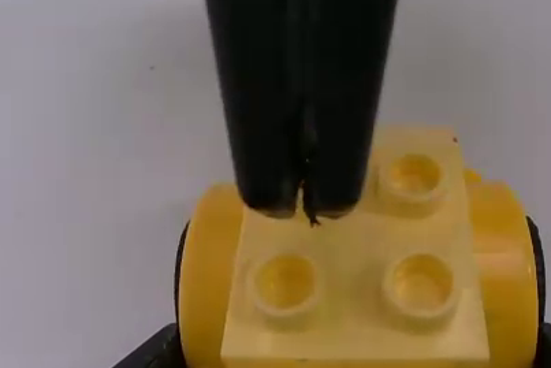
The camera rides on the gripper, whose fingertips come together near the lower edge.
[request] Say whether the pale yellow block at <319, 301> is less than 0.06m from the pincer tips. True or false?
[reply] true
